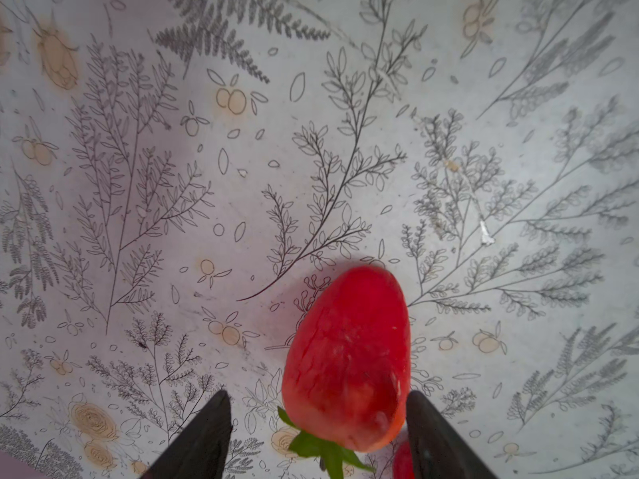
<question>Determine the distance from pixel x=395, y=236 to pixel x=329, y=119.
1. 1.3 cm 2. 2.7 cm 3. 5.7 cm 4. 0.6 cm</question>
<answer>3</answer>
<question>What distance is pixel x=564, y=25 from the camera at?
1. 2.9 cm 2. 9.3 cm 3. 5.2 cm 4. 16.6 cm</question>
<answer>2</answer>
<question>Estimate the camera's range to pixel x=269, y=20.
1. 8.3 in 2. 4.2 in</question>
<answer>2</answer>
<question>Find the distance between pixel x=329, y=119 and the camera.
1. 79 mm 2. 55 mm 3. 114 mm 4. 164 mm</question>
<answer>3</answer>
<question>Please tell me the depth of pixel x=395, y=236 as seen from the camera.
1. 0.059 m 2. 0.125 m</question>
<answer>2</answer>
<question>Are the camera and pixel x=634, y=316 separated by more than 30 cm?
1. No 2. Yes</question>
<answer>1</answer>
